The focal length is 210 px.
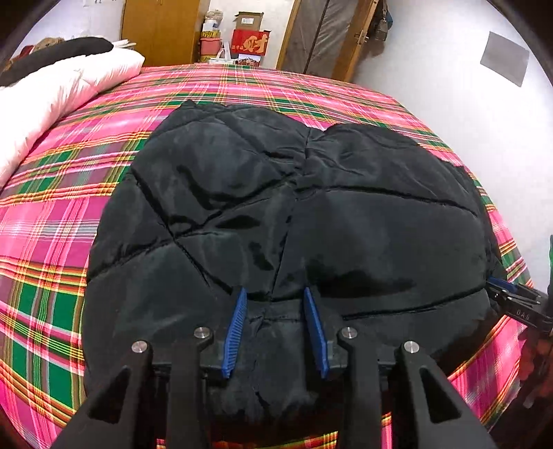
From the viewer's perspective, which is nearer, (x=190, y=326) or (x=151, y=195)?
(x=190, y=326)

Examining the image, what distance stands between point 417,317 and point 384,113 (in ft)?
2.759

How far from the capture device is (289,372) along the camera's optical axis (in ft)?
0.272

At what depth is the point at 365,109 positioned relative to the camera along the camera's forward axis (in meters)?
0.626

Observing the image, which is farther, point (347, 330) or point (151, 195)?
point (151, 195)

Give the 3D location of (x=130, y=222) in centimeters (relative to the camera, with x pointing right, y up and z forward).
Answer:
(-8.5, 0.9, 10.5)

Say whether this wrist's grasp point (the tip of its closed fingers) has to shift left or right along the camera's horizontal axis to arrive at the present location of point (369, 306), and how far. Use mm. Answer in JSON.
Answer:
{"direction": "right", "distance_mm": 54}

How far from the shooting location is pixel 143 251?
4.12 inches

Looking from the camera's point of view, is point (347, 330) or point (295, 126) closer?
point (347, 330)

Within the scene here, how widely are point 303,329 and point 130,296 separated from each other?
9.2cm

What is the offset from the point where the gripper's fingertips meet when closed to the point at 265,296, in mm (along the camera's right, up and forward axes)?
(-4, 3, -21)

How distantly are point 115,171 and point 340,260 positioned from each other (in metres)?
0.304

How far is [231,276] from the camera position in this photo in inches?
4.33

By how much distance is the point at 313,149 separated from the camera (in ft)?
0.514

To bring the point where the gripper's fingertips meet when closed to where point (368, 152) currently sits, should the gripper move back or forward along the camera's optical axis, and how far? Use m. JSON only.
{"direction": "forward", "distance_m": 0.026}

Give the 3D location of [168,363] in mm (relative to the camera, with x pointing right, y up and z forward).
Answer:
(-35, -42, 55)

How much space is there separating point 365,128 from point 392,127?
0.552 meters

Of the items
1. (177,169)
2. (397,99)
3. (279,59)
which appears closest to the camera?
(177,169)

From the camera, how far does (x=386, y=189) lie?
13.4 cm

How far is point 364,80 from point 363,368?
2847 mm

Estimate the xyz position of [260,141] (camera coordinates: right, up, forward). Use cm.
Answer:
(-0.9, 6.8, 14.1)

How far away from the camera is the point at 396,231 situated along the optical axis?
119 mm

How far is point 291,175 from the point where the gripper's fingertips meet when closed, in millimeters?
78

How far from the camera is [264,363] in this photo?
86 mm

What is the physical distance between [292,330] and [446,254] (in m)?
0.116

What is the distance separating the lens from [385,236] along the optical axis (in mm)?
117

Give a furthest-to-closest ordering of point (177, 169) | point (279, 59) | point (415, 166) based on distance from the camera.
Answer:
point (279, 59)
point (415, 166)
point (177, 169)
